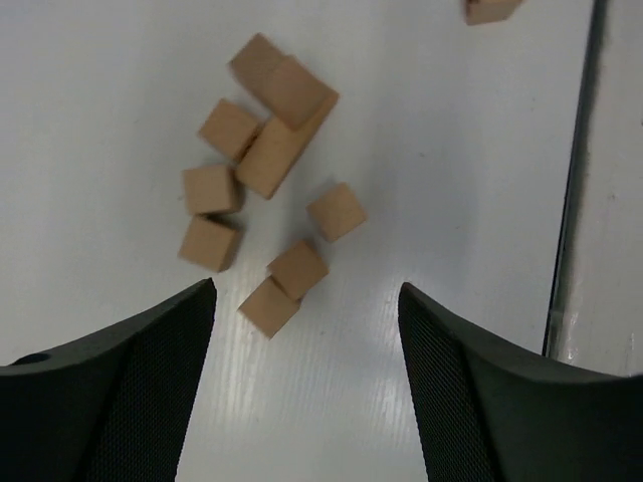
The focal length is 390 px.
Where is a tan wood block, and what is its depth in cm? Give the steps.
Location: (231, 128)
Endpoints: (209, 115), (251, 143)
Span in the image = √((251 - 209)² + (143 - 115)²) = 50 px
Real span ≈ 3.2 cm
Distance = focal length · real span / span in the image = 390 · 3.2 / 50 = 25.0 cm
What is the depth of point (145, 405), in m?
0.093
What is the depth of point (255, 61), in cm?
25.6
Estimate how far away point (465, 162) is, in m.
0.287
